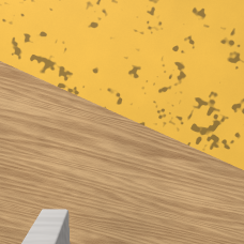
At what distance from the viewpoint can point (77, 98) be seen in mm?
297

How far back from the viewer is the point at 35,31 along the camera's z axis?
0.282m

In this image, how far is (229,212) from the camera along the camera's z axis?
0.314 meters

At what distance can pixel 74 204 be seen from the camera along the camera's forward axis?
1.057 ft

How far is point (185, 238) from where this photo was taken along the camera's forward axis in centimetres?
32.3

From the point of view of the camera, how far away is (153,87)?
0.287m
